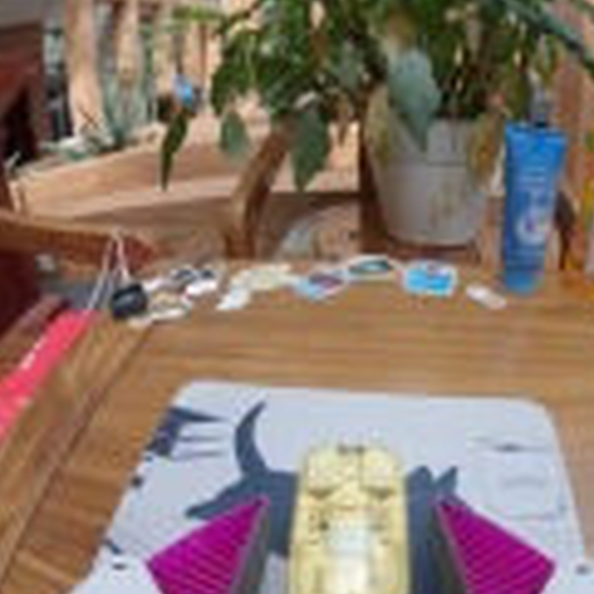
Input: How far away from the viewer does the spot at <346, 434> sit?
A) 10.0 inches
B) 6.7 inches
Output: A
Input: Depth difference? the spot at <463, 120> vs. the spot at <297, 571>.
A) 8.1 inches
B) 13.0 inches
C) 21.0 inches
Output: C
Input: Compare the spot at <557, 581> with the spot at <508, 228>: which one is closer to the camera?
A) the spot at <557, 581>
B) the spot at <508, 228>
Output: A
